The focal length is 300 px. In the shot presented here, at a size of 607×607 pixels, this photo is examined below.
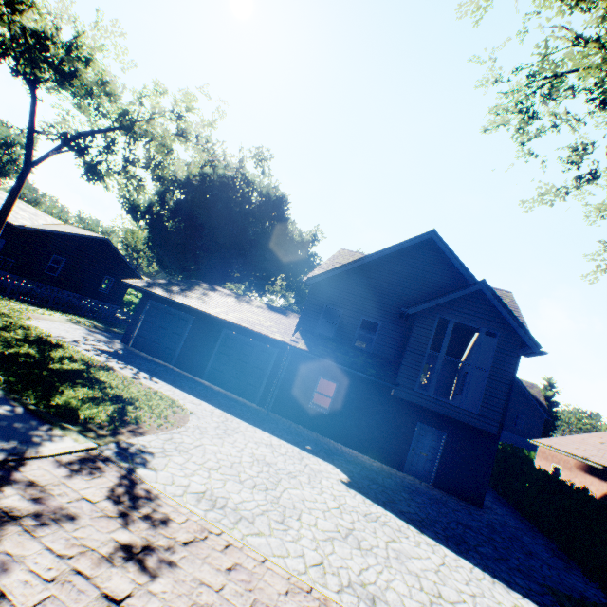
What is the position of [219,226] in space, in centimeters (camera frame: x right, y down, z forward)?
(-1196, -1102, 4325)

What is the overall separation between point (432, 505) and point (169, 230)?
127 feet

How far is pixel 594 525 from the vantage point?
9773 mm

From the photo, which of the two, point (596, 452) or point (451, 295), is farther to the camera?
point (596, 452)

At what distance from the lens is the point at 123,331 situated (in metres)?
23.3

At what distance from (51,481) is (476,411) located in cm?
1337

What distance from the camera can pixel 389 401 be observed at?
14.1 metres

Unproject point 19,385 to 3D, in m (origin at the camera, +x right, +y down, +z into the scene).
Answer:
(-6.84, 1.98, 7.31)

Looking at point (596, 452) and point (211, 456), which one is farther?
point (596, 452)

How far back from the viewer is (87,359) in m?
11.8

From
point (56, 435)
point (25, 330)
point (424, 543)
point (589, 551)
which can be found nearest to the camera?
point (56, 435)

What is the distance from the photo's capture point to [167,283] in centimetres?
2023

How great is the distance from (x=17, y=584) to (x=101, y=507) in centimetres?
143

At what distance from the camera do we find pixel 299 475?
8.59m

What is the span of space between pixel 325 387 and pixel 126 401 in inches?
695

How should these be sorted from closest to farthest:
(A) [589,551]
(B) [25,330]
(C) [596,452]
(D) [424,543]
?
(D) [424,543], (A) [589,551], (B) [25,330], (C) [596,452]

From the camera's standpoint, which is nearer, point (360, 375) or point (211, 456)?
point (211, 456)

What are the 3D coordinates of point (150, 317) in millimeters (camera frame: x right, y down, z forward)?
(-9274, 833, 18375)

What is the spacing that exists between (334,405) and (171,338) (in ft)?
33.2

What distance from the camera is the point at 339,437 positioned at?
46.7 feet

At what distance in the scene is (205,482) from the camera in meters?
6.34

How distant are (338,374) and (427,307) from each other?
524 centimetres

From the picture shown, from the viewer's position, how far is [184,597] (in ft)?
11.6
